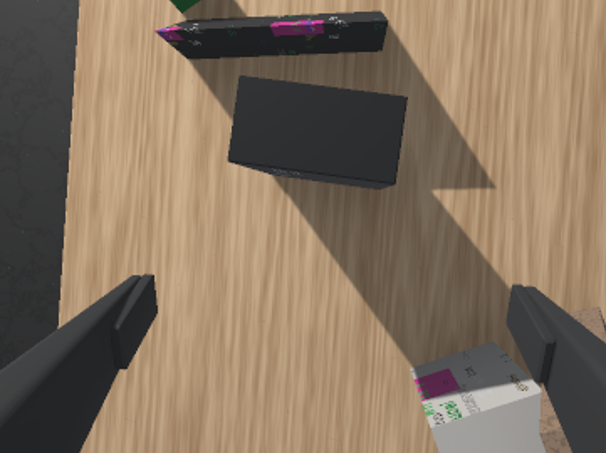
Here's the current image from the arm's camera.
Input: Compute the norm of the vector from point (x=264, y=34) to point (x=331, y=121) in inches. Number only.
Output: 5.2
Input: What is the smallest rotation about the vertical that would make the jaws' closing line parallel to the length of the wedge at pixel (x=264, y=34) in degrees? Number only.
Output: 3
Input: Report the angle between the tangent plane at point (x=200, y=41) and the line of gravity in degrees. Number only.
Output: 0
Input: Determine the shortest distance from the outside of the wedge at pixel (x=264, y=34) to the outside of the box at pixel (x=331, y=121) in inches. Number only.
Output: 1.9
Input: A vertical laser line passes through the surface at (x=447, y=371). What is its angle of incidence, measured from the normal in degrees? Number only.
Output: 90
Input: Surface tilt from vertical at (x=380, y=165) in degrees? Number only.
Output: 90
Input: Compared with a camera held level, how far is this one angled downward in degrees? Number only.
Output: 84
